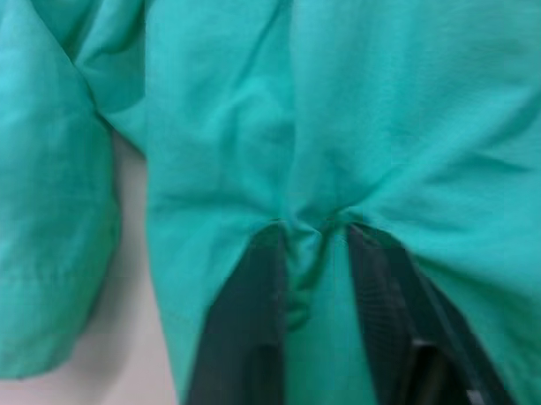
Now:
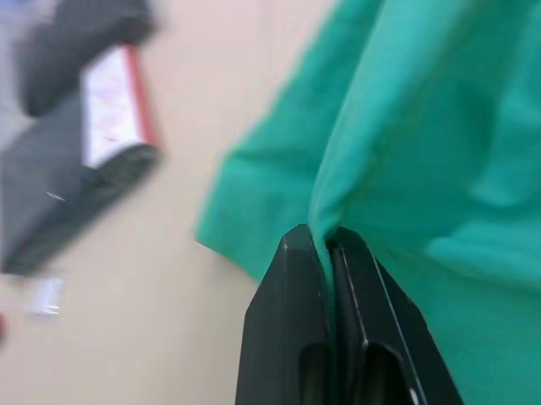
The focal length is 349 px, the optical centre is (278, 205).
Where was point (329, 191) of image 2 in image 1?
moved
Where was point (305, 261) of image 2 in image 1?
on the gripper
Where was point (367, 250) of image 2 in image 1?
on the gripper
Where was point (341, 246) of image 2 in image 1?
on the gripper
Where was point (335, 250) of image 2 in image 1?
on the gripper
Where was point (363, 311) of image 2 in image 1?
on the gripper
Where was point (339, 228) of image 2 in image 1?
on the gripper
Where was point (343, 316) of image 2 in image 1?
on the gripper
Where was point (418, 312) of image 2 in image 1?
on the gripper
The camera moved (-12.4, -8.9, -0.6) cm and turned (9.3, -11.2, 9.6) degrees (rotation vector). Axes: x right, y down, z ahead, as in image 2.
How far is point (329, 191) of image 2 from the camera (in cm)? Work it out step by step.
In image 1: it moved, so can't triangulate
Depth by eye ≈ 7.8 cm
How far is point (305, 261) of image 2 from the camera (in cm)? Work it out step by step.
In image 1: it moves with the camera, so can't triangulate
Depth by eye ≈ 7.0 cm
